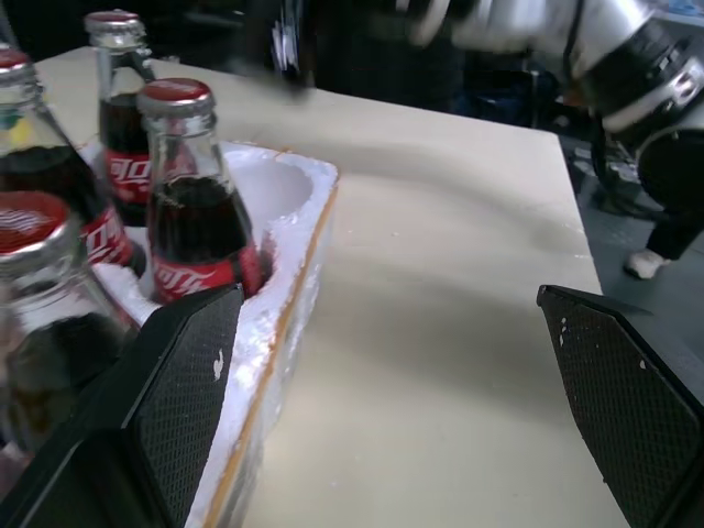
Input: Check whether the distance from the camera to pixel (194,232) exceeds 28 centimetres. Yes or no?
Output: No
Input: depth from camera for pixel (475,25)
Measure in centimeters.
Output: 28.9 centimetres
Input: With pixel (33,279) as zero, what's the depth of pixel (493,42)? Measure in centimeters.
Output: 19.4 centimetres
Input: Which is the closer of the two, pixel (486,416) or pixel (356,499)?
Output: Pixel (356,499)
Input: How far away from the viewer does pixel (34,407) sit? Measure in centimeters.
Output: 11.9 centimetres
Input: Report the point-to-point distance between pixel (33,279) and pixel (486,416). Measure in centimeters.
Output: 24.8 centimetres
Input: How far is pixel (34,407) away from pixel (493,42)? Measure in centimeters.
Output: 32.4 centimetres
